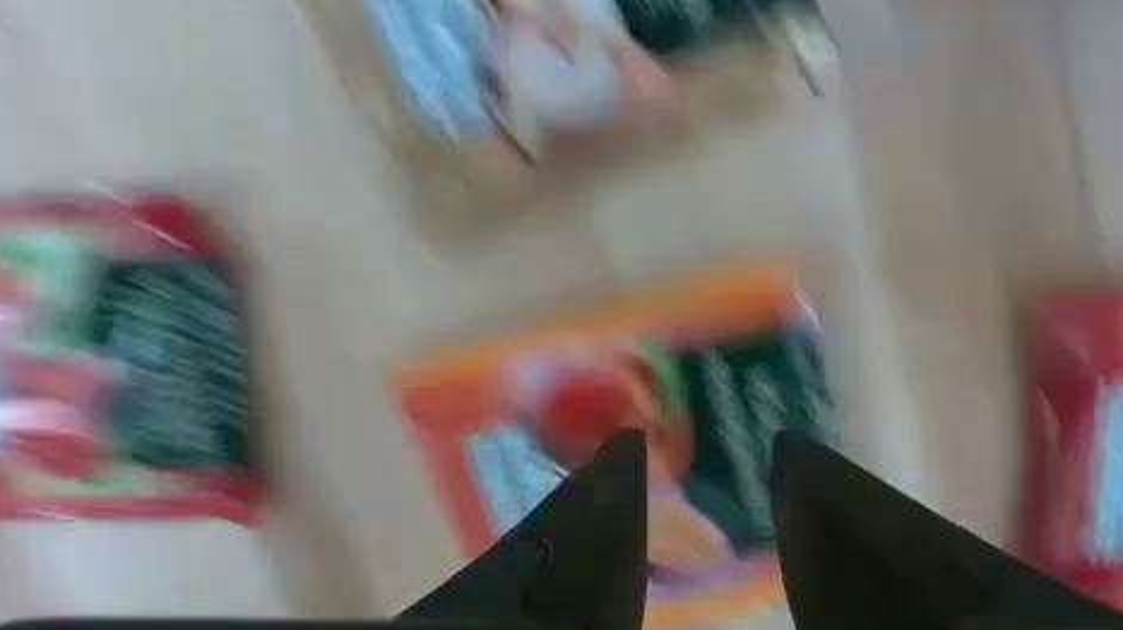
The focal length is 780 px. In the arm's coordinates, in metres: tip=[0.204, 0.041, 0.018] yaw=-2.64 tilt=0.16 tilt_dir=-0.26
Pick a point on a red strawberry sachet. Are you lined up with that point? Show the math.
Red strawberry sachet: pixel (51, 301)
Spot straight below the gripper: (715, 388)
Offset right in the picture ≈ -0.124 m
Offset up in the picture ≈ 0.012 m
Picture right, in the arm's axes = (cos(yaw), sin(yaw)) = (cos(-2.64), sin(-2.64)) = (-0.877, -0.481)
Picture up, in the arm's axes = (-sin(yaw), cos(yaw)) = (0.481, -0.877)
Move = offset right × picture right + offset up × picture up = -0.124 × (-0.877, -0.481) + 0.012 × (0.481, -0.877) = (0.115, 0.049) m
Target = tip + move = (0.204, 0.041) + (0.115, 0.049) = (0.319, 0.090) m
Distance to move = √(0.115² + 0.049²) = 0.125 m
Lined up (within 0.02 m)? 0.125 ≥ 0.02, so no
